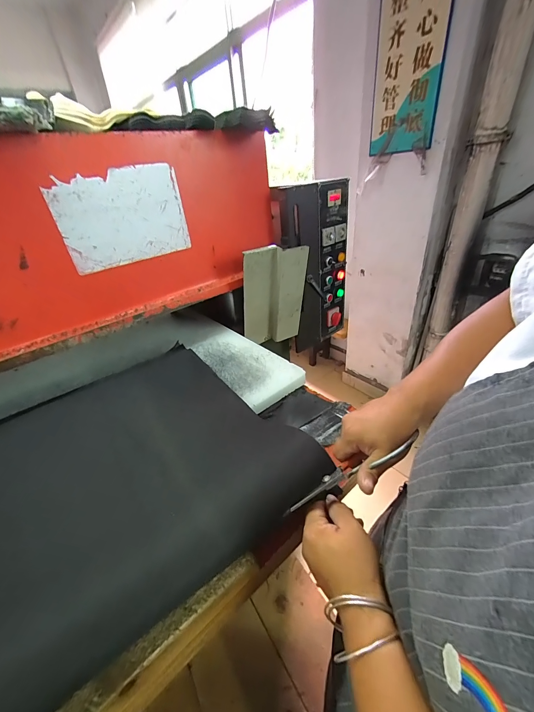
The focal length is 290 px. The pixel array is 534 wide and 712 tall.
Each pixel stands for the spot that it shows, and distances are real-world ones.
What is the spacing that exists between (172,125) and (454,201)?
1.432 meters

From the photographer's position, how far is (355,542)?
30.0 centimetres

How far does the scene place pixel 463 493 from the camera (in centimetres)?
18.7

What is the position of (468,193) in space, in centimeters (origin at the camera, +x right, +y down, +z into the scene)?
(86.6, -69.8, 125.6)

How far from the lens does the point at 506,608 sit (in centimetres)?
13.2

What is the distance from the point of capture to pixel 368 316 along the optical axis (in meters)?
1.820

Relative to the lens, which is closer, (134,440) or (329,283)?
(134,440)

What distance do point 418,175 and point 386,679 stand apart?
1.609 meters

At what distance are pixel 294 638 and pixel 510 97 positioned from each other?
2508 mm

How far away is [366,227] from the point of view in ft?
5.237

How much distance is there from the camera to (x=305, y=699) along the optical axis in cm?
84.2

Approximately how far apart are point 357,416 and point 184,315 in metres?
0.700

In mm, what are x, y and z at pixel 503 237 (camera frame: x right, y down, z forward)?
(1069, -535, 1321)

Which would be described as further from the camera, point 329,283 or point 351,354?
point 351,354

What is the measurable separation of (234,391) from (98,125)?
538mm

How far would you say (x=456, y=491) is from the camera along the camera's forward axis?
7.53 inches

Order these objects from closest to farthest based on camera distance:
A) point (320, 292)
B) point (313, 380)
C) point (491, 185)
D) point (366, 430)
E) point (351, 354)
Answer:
point (366, 430) < point (320, 292) < point (491, 185) < point (351, 354) < point (313, 380)

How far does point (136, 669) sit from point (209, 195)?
2.730 ft

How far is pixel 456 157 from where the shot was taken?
1.286 meters

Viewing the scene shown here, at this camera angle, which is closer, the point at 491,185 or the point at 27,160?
the point at 27,160

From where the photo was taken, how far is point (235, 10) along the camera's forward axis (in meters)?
1.495

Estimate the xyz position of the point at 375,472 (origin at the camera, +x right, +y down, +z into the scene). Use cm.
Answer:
(12.2, 13.1, 32.9)

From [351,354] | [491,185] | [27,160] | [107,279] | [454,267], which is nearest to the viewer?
[27,160]
